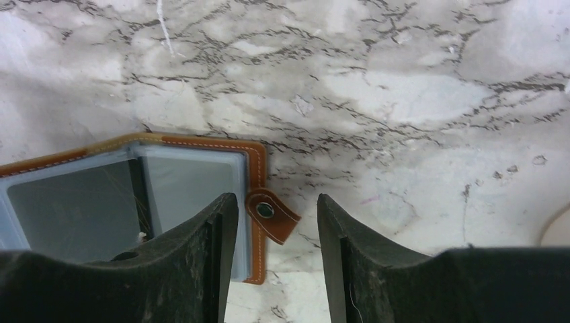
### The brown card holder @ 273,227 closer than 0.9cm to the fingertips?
No

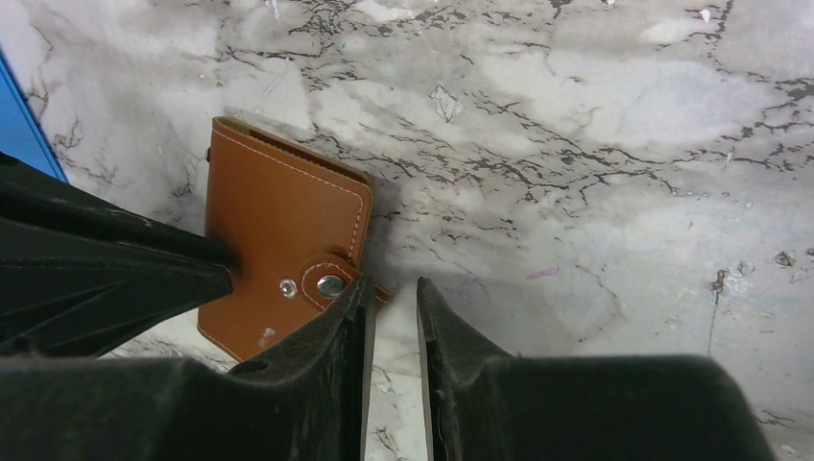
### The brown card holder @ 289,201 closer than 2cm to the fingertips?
No

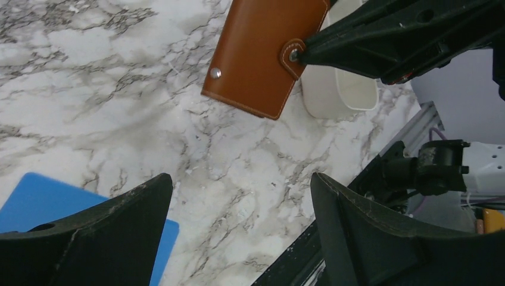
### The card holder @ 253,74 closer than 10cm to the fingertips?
Yes

